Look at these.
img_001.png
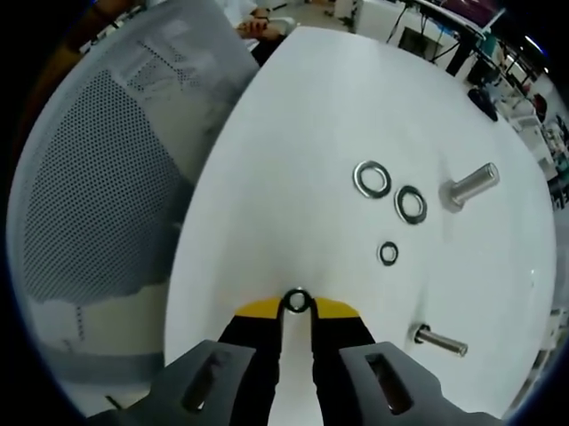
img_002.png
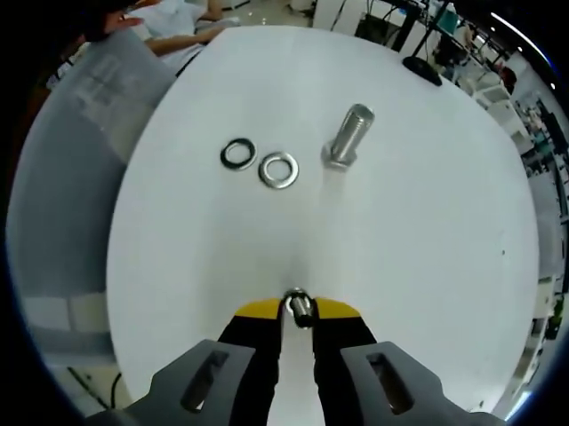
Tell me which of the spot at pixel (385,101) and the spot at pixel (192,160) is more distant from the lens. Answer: The spot at pixel (385,101).
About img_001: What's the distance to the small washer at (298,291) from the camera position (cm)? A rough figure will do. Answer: 12 cm.
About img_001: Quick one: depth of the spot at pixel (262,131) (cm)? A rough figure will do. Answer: 16 cm.
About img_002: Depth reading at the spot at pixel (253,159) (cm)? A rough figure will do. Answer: 16 cm.
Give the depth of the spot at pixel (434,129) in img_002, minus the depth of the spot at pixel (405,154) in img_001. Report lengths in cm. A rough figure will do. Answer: 5 cm.
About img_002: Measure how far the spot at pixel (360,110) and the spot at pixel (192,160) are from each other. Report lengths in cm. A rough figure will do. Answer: 15 cm.
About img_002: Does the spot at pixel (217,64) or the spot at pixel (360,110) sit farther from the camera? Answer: The spot at pixel (217,64).
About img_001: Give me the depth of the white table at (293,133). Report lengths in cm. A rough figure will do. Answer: 16 cm.
